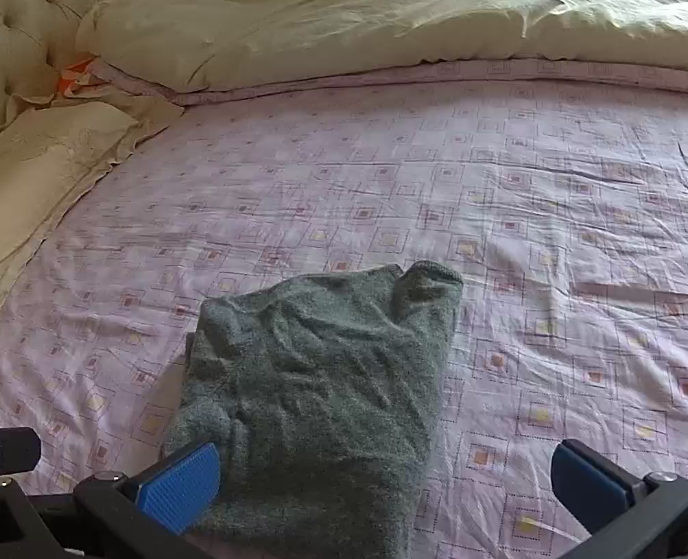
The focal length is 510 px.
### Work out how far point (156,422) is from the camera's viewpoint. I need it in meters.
Around 0.426 meters.

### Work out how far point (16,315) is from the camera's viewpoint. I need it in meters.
Around 0.613 meters.

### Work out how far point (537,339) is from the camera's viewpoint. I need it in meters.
Around 0.398 meters.

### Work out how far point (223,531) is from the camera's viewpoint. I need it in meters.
Around 0.315 meters.

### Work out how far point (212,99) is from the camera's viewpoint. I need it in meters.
Around 0.951 meters.

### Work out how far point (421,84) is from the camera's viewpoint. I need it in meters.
Around 0.812 meters.

